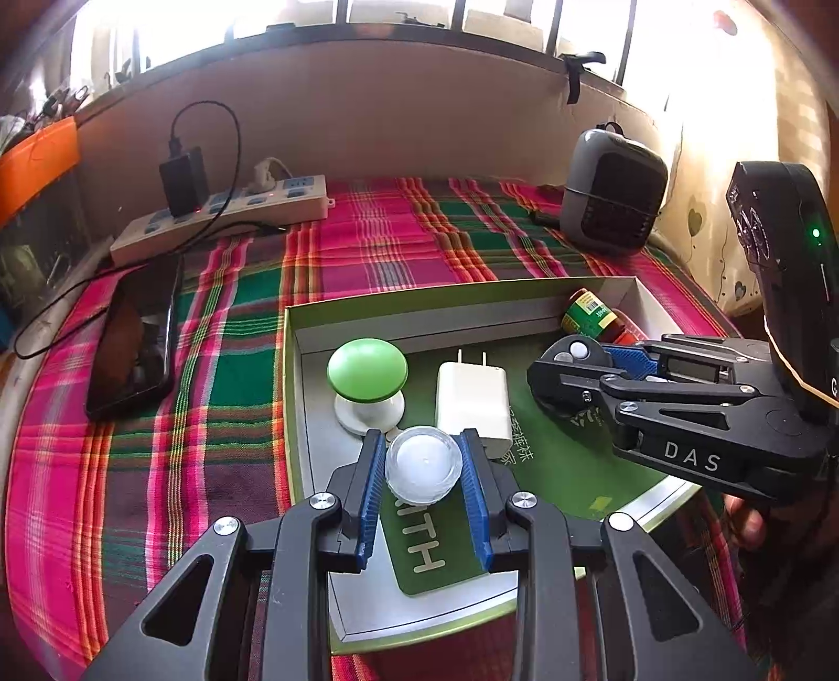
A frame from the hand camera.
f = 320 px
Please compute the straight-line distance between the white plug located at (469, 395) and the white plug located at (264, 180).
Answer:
It's about 11.8 in.
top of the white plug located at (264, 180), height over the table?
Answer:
It reaches 1.9 in.
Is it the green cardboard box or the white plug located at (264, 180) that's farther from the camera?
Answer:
It would be the white plug.
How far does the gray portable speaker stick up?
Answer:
It stands 5.0 in high.
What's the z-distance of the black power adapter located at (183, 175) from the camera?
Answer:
About 8.5 in from the camera.
